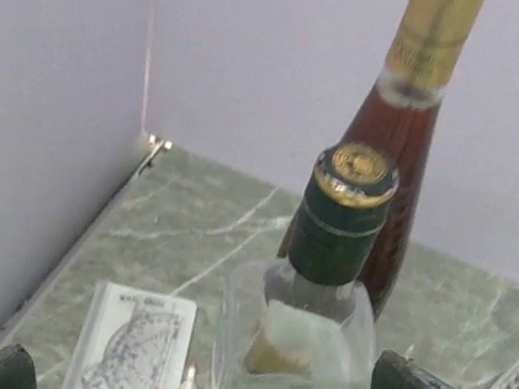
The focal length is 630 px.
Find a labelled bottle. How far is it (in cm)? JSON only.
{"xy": [295, 354], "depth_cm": 26.2}
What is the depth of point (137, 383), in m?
0.454
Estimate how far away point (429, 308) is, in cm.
54.3
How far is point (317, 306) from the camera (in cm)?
24.9
